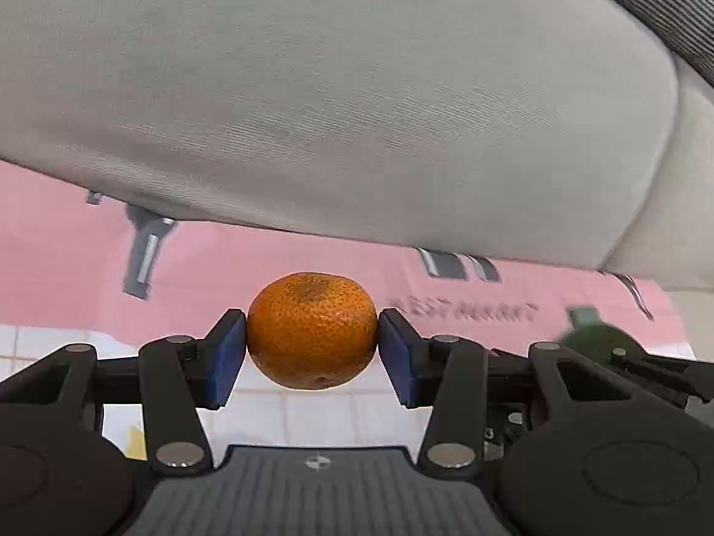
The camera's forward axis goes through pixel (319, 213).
1. Estimate where the small orange mandarin is relative to the camera in 3D, returning x, y, z in centimetres with axes x forward, y right, z down.
12.3, -0.1, 3.2
